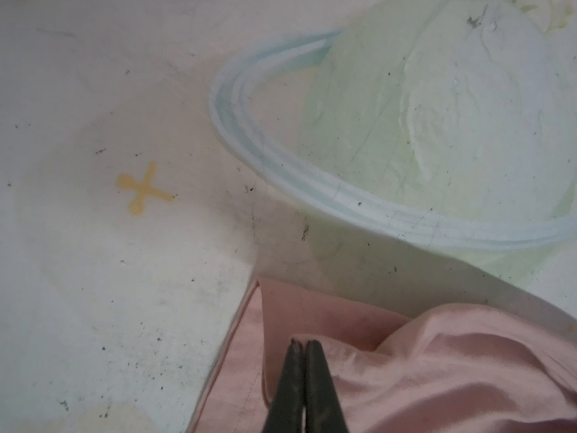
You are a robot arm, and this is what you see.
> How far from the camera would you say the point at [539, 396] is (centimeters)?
around 17.6 centimeters
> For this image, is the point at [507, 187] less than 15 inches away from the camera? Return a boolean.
true
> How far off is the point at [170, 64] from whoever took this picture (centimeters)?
around 12.2 centimeters
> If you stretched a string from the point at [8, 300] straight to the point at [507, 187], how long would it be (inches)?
around 10.6 inches
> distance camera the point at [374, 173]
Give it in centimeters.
around 14.6 centimeters
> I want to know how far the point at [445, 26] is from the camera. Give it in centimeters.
around 14.2 centimeters
